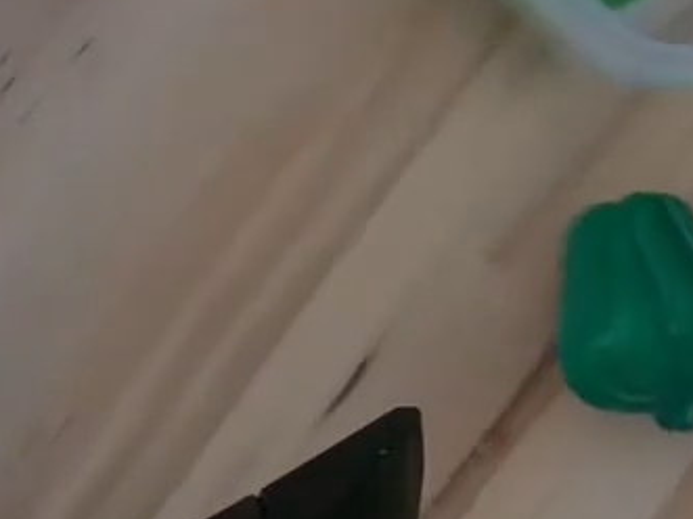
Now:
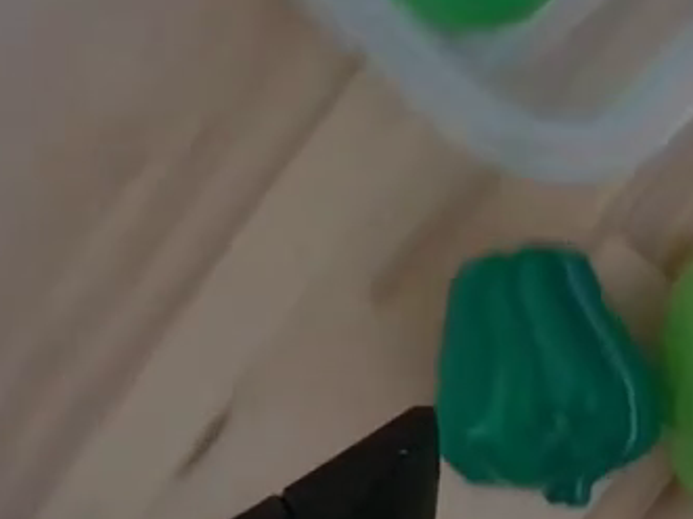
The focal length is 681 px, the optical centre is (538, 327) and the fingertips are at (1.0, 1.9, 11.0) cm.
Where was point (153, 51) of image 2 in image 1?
[326, 46]
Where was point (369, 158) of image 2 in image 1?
[497, 131]
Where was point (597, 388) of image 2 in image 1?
out of view
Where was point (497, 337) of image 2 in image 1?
[615, 266]
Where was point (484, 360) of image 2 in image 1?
[604, 286]
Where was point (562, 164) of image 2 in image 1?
[684, 71]
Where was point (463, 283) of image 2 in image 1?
[582, 226]
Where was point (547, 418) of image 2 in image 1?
[663, 336]
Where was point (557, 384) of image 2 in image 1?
[670, 306]
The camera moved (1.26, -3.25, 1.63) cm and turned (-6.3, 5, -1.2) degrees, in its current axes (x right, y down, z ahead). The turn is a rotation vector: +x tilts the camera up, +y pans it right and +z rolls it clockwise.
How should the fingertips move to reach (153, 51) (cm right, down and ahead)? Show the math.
Same point in image 1: (326, 46)
Lens distortion: small
Corrected for the turn = (326, 46) rotated by (6.3, -5, 1.2) degrees = (252, -63)
Disparity in y = -63 − 51 = -114 px
Pixels from centre = -63 − 327 = -390 px
Depth = (focal length × move down − pixels from centre × move ahead) ÷ disparity = (681 × (-3.25) − (-390) × 1.63) ÷ (-114) = (-2213.25 − (-635.7)) ÷ (-114) = -1577.55 ÷ (-114) = 13.8 cm
Right of the camera = (x − centre x) × depth ÷ focal length = (153 − 538) × 13.8 ÷ 681 = -7.8 cm
Down from the camera = (y − centre y) × depth ÷ focal length = (51 − 327) × 13.8 ÷ 681 = -5.6 cm
From the fingertips = (right, down, depth) − fingertips = (-7.8, -5.6, 13.8) − (1.0, 1.9, 11.0) = (-8.8, -7.5, 2.8) cm
Between the fingers? no
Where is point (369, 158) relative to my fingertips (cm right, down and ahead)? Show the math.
Same point in image 1: (497, 131)
Lens distortion: small
Corrected for the turn = (497, 131) rotated by (6.3, -5, 1.2) degrees = (439, 43)
Disparity in y = 43 − 158 = -115 px
Pixels from centre = 43 − 327 = -284 px
Depth = (focal length × move down − pixels from centre × move ahead) ÷ disparity = (681 × (-3.25) − (-284) × 1.63) ÷ (-115) = (-2213.25 − (-462.92)) ÷ (-115) = -1750.33 ÷ (-115) = 15.2 cm
Right of the camera = (x − centre x) × depth ÷ focal length = (369 − 538) × 15.2 ÷ 681 = -3.8 cm
Down from the camera = (y − centre y) × depth ÷ focal length = (158 − 327) × 15.2 ÷ 681 = -3.8 cm
From the fingertips = (right, down, depth) − fingertips = (-3.8, -3.8, 15.2) − (1.0, 1.9, 11.0) = (-4.8, -5.7, 4.2) cm
Between the fingers? no
